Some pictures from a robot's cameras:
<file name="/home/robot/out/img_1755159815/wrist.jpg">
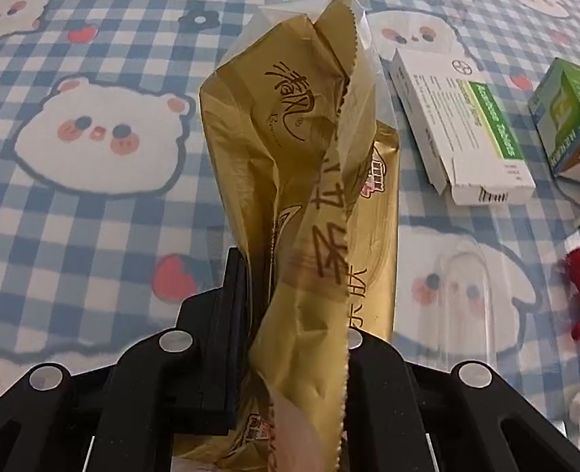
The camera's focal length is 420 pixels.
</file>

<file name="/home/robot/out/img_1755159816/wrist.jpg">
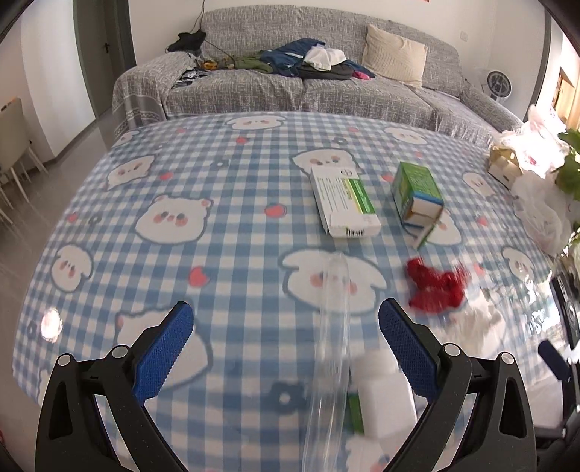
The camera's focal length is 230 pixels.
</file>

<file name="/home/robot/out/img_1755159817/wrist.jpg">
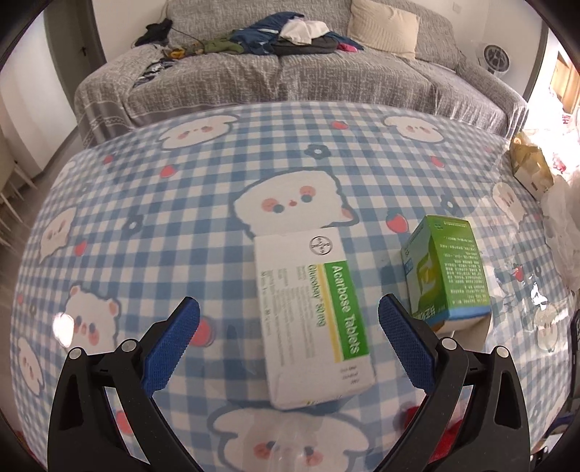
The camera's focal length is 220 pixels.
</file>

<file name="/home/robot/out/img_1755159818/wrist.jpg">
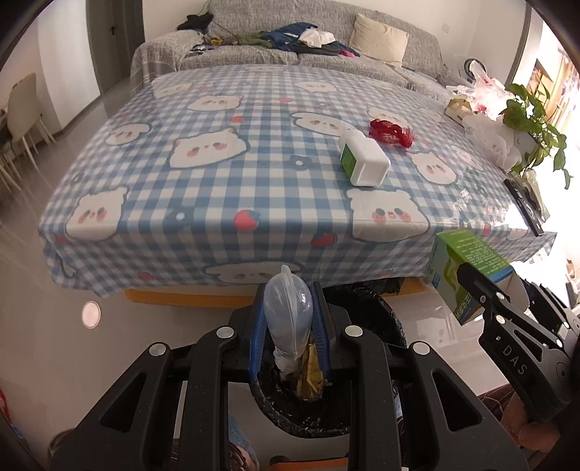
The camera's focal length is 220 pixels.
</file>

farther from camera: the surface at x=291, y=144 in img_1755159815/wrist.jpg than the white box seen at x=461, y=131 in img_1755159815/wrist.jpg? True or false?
False.

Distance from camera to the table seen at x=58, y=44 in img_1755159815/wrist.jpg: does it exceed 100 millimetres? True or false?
True.

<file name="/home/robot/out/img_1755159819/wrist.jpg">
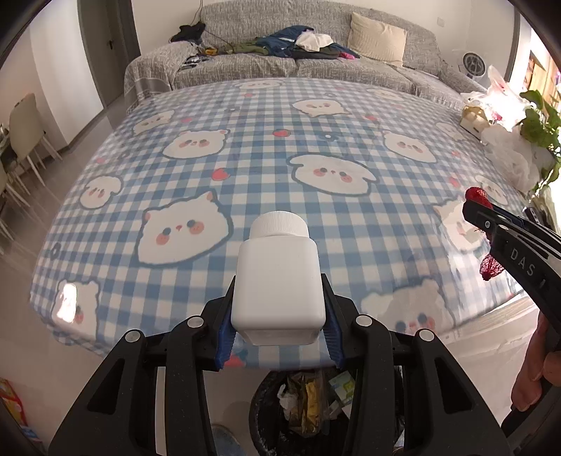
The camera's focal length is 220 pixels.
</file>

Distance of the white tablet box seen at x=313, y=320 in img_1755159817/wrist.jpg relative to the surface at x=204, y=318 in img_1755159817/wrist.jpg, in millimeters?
Roughly 79 millimetres.

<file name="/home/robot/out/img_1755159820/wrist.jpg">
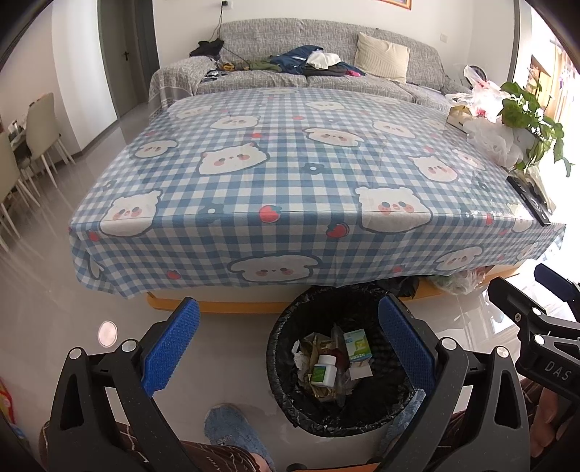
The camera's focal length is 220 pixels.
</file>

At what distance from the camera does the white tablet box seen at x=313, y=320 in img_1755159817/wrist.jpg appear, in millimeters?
Around 124 millimetres.

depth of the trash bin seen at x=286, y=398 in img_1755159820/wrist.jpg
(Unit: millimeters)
Roughly 274 millimetres.

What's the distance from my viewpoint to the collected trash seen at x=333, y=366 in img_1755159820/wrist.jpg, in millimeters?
399 millimetres, roughly.

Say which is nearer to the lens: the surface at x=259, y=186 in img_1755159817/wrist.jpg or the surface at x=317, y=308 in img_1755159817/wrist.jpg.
The surface at x=317, y=308 in img_1755159817/wrist.jpg, it seems.

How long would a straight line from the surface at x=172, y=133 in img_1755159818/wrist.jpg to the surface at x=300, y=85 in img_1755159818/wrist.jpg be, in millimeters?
The distance is about 306 millimetres.

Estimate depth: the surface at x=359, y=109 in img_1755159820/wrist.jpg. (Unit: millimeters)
It's roughly 481 millimetres from the lens.

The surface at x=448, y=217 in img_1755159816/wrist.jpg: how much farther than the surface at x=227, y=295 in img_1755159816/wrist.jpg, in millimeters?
I'd say 81 millimetres.

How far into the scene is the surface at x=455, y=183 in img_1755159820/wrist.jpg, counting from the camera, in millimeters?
About 289 millimetres.

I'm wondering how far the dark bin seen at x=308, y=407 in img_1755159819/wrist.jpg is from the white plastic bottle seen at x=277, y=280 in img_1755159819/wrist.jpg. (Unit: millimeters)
About 465 millimetres, straight-line.

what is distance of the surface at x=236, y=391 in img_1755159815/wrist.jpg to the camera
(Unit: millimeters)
75 millimetres from the camera.

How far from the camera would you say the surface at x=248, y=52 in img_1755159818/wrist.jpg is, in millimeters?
Somewhere near 829 millimetres.

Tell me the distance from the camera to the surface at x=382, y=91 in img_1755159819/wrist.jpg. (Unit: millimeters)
That's 449 millimetres.

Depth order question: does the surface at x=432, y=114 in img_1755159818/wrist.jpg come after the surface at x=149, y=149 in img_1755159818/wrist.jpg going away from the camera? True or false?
True.

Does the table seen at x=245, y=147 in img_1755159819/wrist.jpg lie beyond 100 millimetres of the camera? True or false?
True.

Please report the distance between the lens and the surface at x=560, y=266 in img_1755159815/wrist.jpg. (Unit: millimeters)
It's roughly 213 millimetres from the lens.

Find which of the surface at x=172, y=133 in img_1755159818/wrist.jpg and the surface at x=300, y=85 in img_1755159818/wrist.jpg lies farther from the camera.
My answer is the surface at x=300, y=85 in img_1755159818/wrist.jpg.

